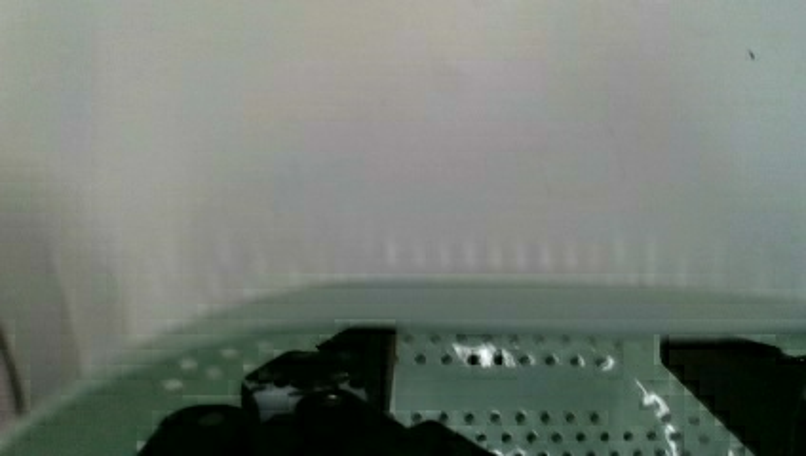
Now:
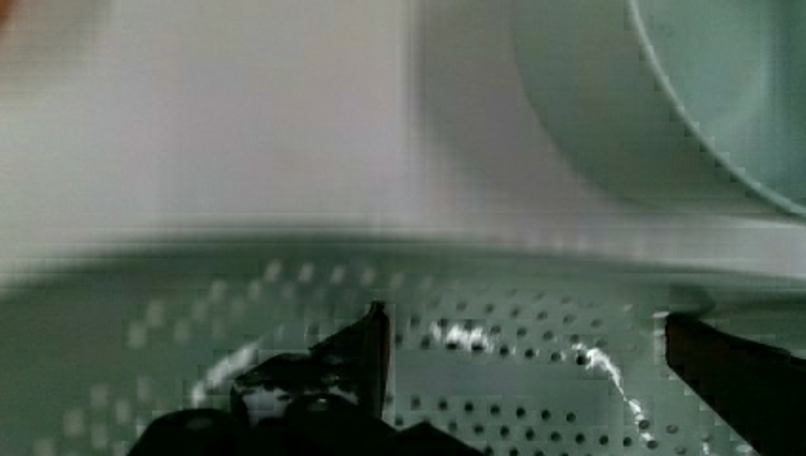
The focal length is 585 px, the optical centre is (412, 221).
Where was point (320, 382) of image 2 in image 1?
on the gripper
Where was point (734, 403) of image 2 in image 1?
on the gripper
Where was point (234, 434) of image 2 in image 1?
on the gripper
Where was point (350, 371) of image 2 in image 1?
on the gripper
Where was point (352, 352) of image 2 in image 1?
on the gripper
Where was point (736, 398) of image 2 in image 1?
on the gripper
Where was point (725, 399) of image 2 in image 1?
on the gripper
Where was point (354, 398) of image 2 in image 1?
on the gripper
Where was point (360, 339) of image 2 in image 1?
on the gripper
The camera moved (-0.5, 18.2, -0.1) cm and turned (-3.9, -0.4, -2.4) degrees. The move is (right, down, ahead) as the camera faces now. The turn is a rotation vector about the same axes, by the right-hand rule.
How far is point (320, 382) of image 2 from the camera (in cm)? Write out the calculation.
In image 1: it moves with the camera, so can't triangulate
Depth by eye: about 11.3 cm
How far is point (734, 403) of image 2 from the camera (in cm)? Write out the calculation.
In image 1: it moves with the camera, so can't triangulate
Depth by eye: about 14.0 cm
